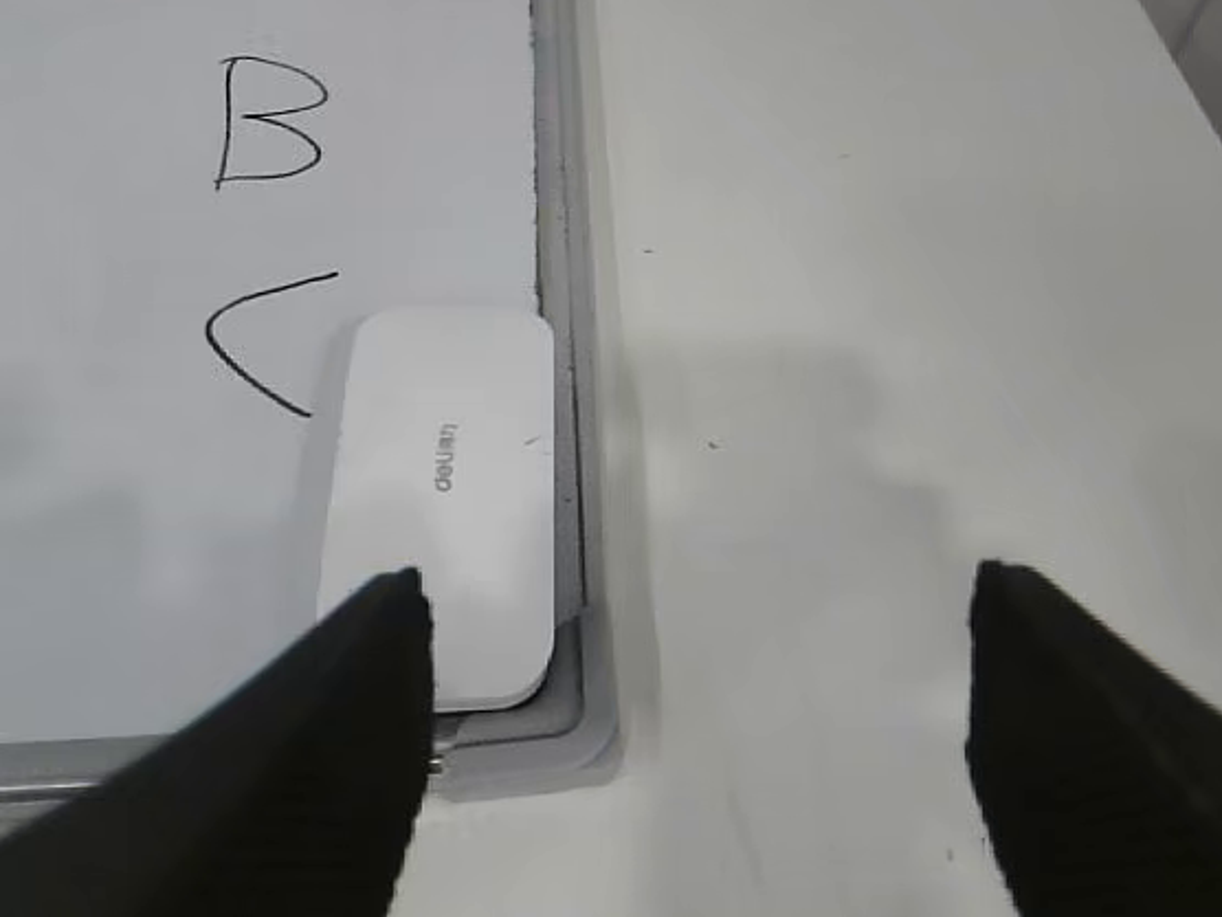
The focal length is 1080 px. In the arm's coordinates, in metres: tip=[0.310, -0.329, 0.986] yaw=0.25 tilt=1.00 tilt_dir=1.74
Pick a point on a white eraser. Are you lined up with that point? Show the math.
White eraser: pixel (442, 473)
Where the gripper would land if lowered vertically: (593, 913)
Gap right in the image ≈ -0.050 m
Gap up in the image ≈ 0.109 m
Image right, in the arm's axes = (cos(yaw), sin(yaw)) = (cos(0.25), sin(0.25)) = (0.969, 0.247)
Image up, in the arm's axes = (-sin(yaw), cos(yaw)) = (-0.247, 0.969)
Move = gap right * image right + gap up * image up = -0.050 * (0.969, 0.247) + 0.109 * (-0.247, 0.969) = (-0.075, 0.093) m
New position = tip + move = (0.310, -0.329) + (-0.075, 0.093) = (0.235, -0.236) m
Length of the move = sqrt((-0.075)^2 + 0.093^2) = 0.119 m
Lined up (within 0.02 m)? 0.119 >= 0.02, so no
